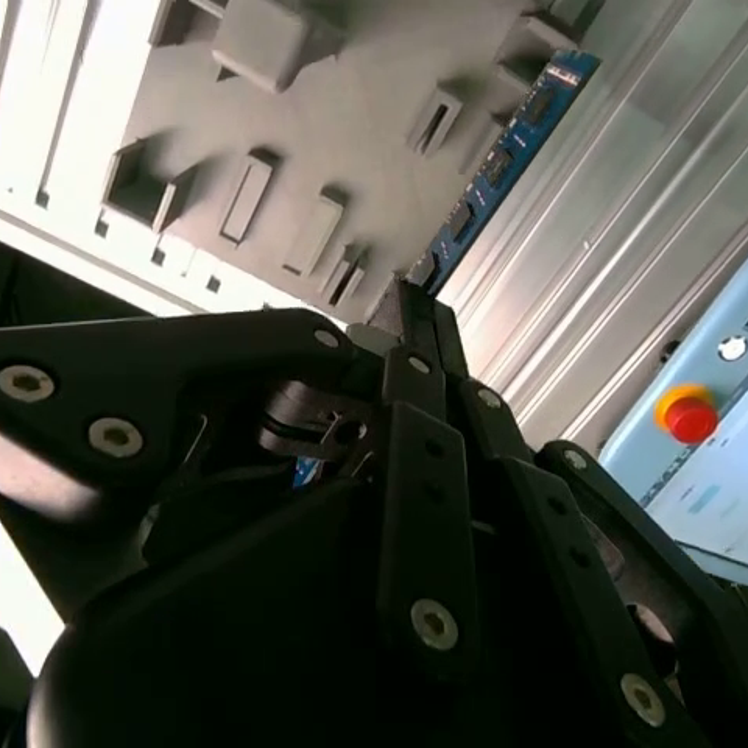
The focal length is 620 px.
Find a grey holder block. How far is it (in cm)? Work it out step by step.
Position in the image: (440, 112)
Opposite edges: (416, 152), (450, 94)
Size in the image = sqrt((450 - 416)^2 + (152 - 94)^2) = 67 px
True size ≈ 3.7 cm
Depth = focal length * true size / size in the image = 620 * 3.7 / 67 = 34.2 cm
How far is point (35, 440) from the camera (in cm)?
6.8
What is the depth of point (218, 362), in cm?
9.5
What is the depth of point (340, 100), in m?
0.349
